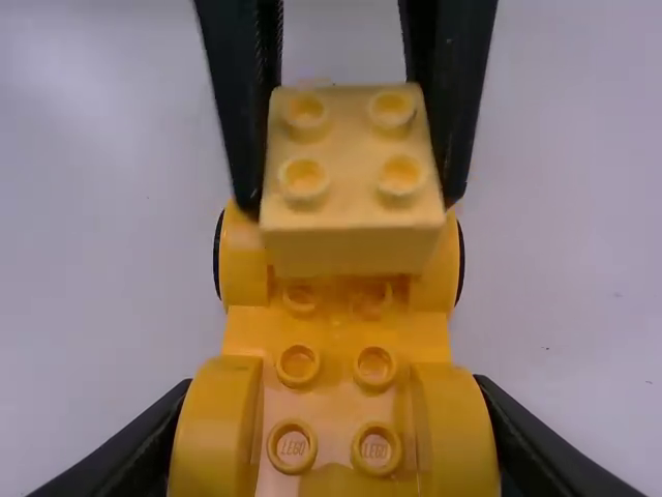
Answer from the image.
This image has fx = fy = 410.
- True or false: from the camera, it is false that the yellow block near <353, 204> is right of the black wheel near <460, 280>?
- true
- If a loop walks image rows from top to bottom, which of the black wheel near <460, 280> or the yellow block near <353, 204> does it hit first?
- the yellow block
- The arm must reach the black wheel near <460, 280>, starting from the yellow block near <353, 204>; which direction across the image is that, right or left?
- right
